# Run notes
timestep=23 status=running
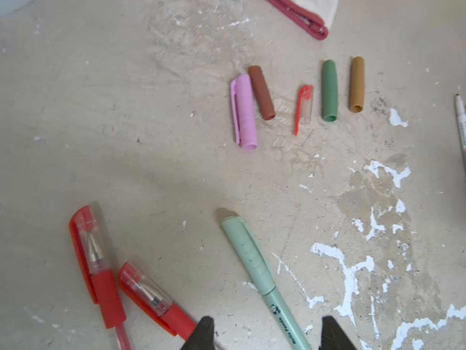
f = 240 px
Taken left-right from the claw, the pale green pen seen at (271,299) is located 3 millimeters to the right.
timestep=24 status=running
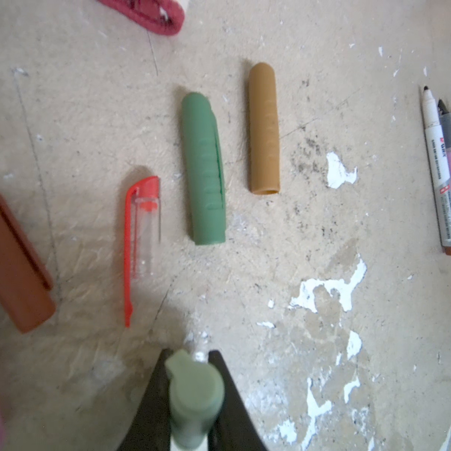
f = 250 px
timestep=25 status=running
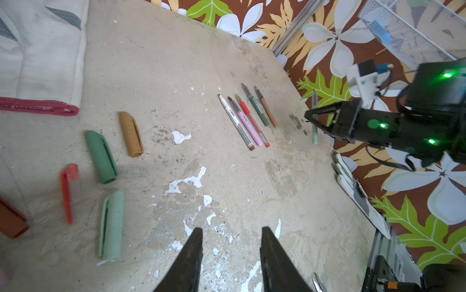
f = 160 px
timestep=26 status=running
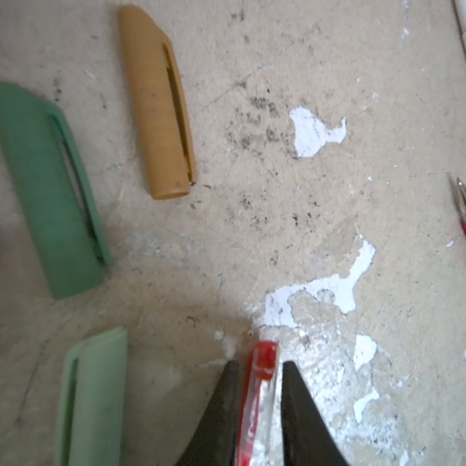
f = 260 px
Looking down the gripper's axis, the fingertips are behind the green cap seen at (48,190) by 7 millimeters.
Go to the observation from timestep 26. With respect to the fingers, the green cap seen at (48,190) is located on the left.
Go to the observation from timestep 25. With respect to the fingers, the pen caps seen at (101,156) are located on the left.
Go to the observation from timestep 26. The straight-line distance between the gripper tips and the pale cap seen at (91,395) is 53 millimeters.
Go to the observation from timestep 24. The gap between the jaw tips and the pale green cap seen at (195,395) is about 31 millimeters.
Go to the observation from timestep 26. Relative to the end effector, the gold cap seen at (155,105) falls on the left.
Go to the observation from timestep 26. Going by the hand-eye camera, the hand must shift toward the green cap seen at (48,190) up.
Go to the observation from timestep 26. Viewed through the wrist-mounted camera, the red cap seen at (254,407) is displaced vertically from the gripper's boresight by 13 millimeters down.
